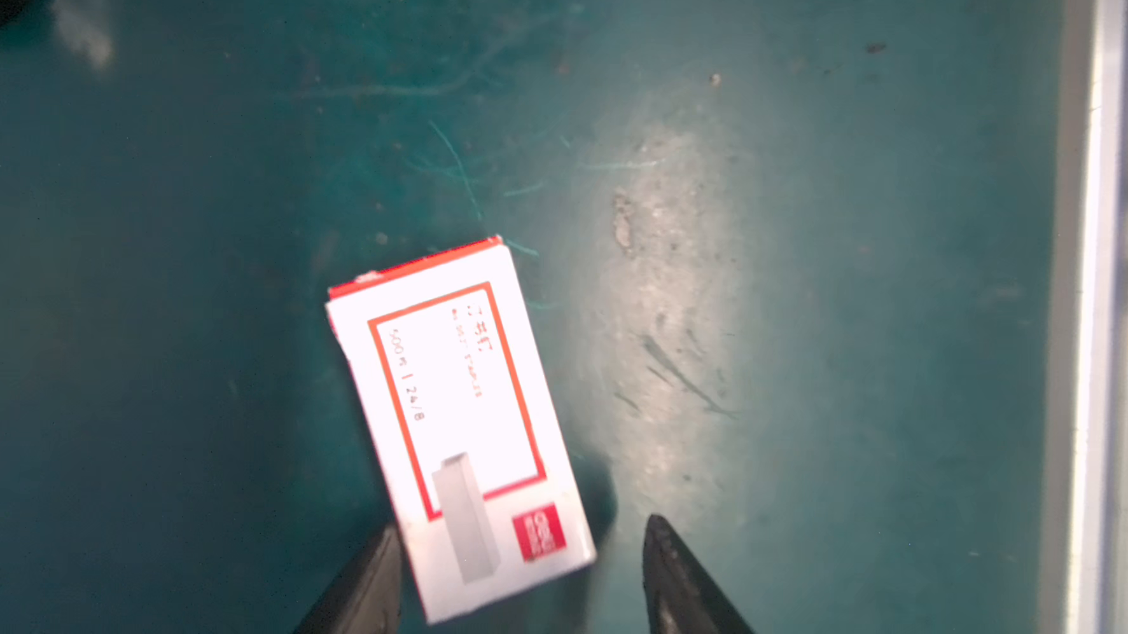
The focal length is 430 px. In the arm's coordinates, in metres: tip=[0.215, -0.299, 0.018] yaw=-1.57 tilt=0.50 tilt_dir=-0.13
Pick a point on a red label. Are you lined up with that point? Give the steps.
Red label: pixel (539, 529)
Where the gripper would land: (518, 529)
Offset right in the image ≈ 0.004 m
Offset up in the image ≈ 0.004 m
Image right, in the arm's axes = (cos(yaw), sin(yaw)) = (cos(-1.57), sin(-1.57)) = (0.001, -1.000)
Image up, in the arm's axes = (-sin(yaw), cos(yaw)) = (1.000, 0.001)
Move = offset right × image right + offset up × image up = 0.004 × (0.001, -1.000) + 0.004 × (1.000, 0.001) = (0.004, -0.004) m
Goal = tip + move = (0.215, -0.299) + (0.004, -0.004) = (0.219, -0.303) m
Distance to move = √(0.004² + (-0.004)²) = 0.006 m
Lined up (within 0.02 m)? 0.006 < 0.02, so yes
